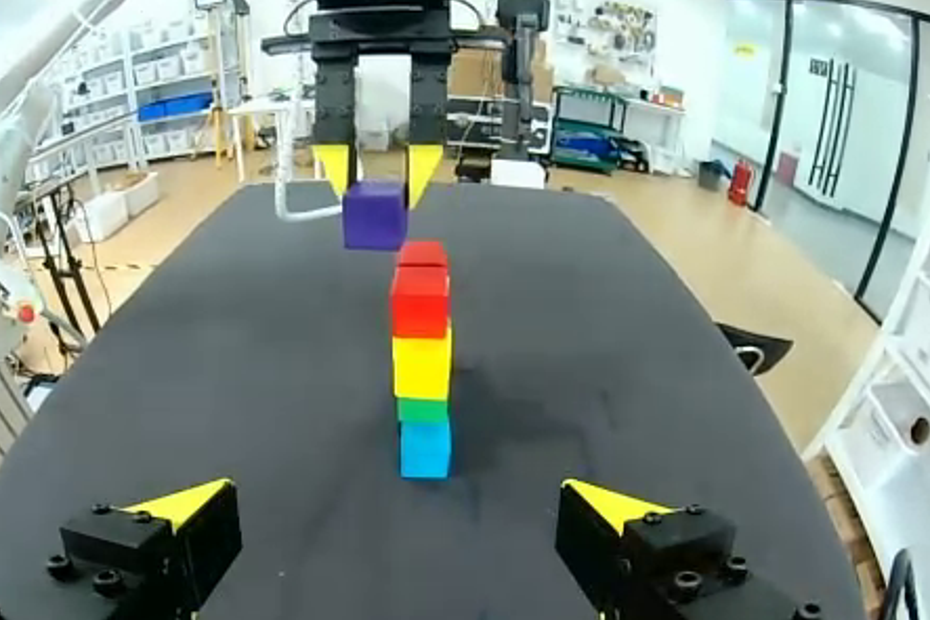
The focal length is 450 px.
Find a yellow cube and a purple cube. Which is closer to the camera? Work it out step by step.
Yellow cube: pixel (423, 362), depth ≈ 24.3 cm
Purple cube: pixel (374, 204), depth ≈ 22.0 cm
Comparison: 22.0 < 24.3
Closer to the camera: purple cube
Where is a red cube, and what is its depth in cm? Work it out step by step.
Pixel: (416, 284)
Opposite edges: (419, 267), (419, 337)
Size in pixels = 337 − 267 = 70 px
Real size ≈ 4.0 cm
Distance = focal length × real size ÷ size in pixels = 450 × 4.0 ÷ 70 = 25.7 cm
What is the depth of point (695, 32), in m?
3.209
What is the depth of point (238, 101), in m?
3.851
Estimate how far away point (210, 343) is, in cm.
38.1
